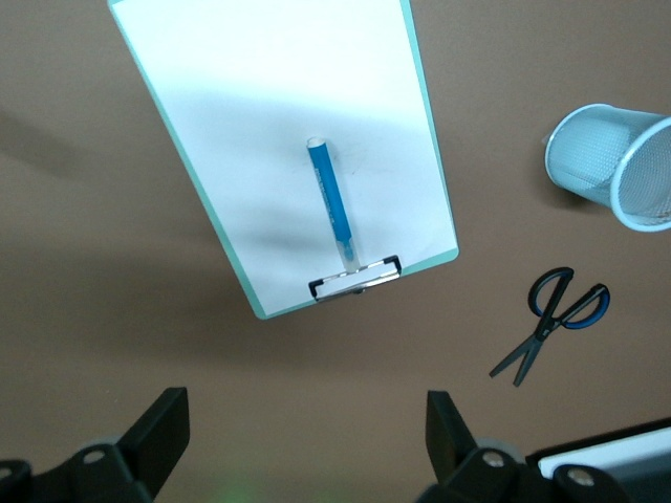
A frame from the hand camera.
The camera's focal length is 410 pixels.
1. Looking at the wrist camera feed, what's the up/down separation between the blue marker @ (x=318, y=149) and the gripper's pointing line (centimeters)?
up: 12.8 centimetres
